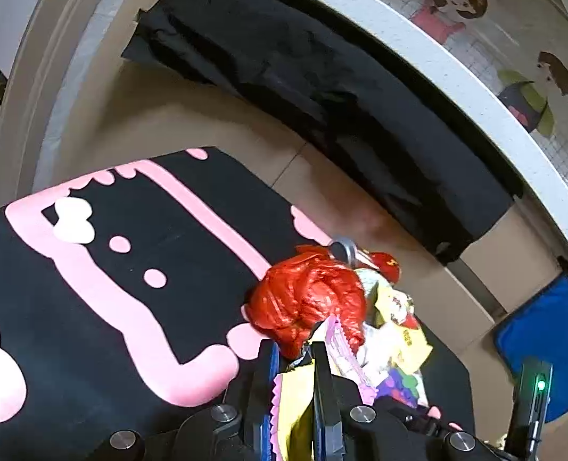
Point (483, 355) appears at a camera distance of 487 millimetres.
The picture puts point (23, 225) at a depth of 201 millimetres.
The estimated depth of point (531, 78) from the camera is 745 millimetres.
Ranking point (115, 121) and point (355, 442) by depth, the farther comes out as point (115, 121).
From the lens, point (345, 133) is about 436 millimetres away.
